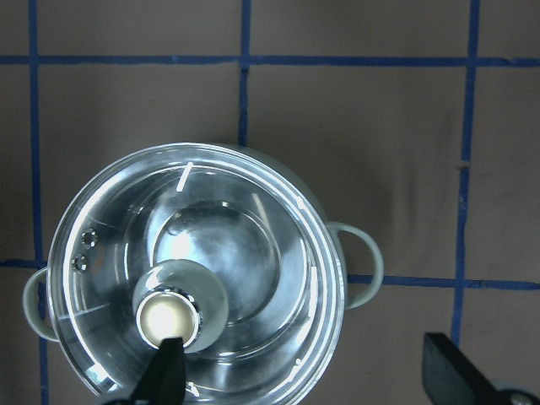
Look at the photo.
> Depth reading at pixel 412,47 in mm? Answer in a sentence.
Pixel 412,47 sits about 417mm away.
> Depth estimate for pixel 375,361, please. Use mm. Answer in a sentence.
I'd estimate 448mm.
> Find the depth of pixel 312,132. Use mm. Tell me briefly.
Estimated at 432mm.
